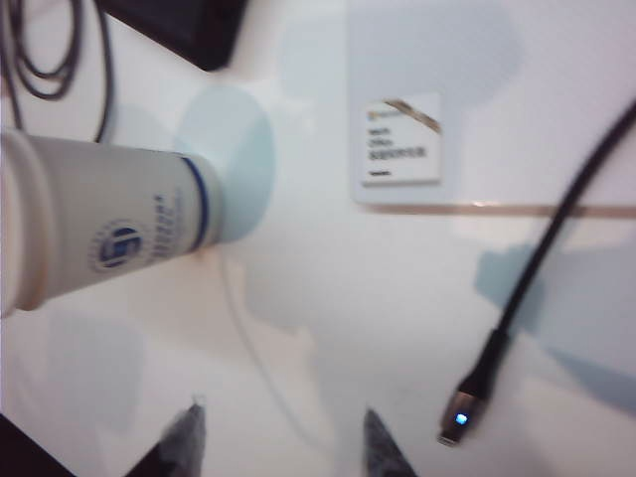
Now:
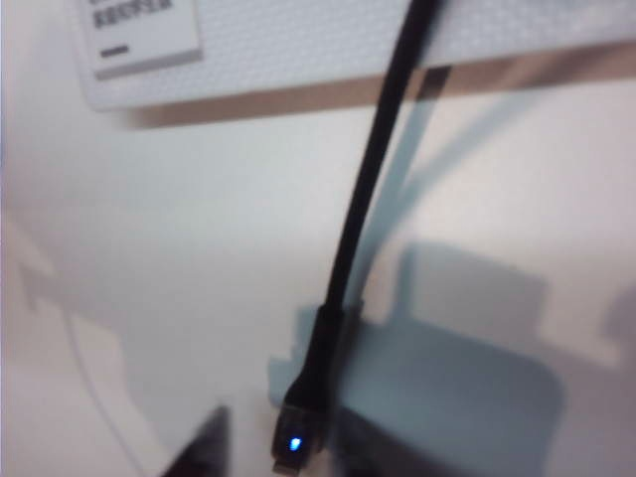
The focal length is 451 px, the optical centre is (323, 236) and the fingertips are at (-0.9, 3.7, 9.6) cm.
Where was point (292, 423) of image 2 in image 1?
[460, 404]
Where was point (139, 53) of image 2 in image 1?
[397, 177]
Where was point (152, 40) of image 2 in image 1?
[408, 171]
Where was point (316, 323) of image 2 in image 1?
[491, 338]
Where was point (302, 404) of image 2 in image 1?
[469, 392]
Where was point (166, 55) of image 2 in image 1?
[416, 180]
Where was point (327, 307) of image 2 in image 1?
[499, 331]
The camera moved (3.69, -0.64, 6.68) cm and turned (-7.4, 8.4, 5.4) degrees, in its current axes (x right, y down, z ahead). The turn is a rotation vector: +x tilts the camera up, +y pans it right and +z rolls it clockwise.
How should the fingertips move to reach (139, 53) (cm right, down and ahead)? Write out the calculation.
Match in image 1: (397, 177)
Lens distortion: small
Corrected for the turn = (397, 177) rotated by (7.4, -8.4, -5.4) degrees = (323, 114)
Parallax in x = 323 - 139 = 184 px
Pixels from centre = 323 - 323 = 0 px
Depth = (focal length · move right - pixels from centre · move ahead) / parallax = (451 · 3.69 - 0 · 6.68) / 184 = (1664.19 - 0) / 184 = 1664.19 / 184 = 9.0 cm
Right of the camera = (x - centre x) · depth / focal length = (139 - 323) · 9.0 / 451 = -3.7 cm
Down from the camera = (y - centre y) · depth / focal length = (53 - 236) · 9.0 / 451 = -3.7 cm
Offset = (right, down, depth) - fingertips = (-3.7, -3.7, 9.0) - (-0.9, 3.7, 9.6) = (-2.8, -7.4, -0.6) cm
Would the fingertips close on that exact spot? no
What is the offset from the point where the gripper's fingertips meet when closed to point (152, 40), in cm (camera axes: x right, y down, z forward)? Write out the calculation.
Match in image 1: (408, 171)
Lens distortion: small
Corrected for the turn = (408, 171) rotated by (7.4, -8.4, -5.4) degrees = (333, 107)
Parallax in x = 333 - 152 = 181 px
Pixels from centre = 333 - 323 = 10 px
Depth = (focal length · move right - pixels from centre · move ahead) / parallax = (451 · 3.69 - 10 · 6.68) / 181 = (1664.19 - 66.8) / 181 = 1597.39 / 181 = 8.8 cm
Right of the camera = (x - centre x) · depth / focal length = (152 - 323) · 8.8 / 451 = -3.3 cm
Down from the camera = (y - centre y) · depth / focal length = (40 - 236) · 8.8 / 451 = -3.8 cm
Offset = (right, down, depth) - fingertips = (-3.3, -3.8, 8.8) - (-0.9, 3.7, 9.6) = (-2.4, -7.5, -0.8) cm
Would the fingertips close on that exact spot? no
